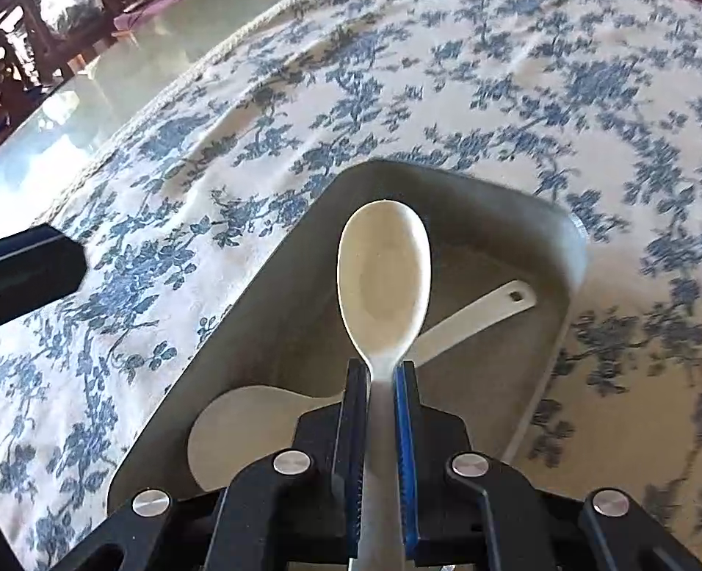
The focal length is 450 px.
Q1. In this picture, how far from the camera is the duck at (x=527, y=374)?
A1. I can't spot any duck.

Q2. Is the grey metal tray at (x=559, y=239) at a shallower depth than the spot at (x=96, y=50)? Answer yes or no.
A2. Yes.

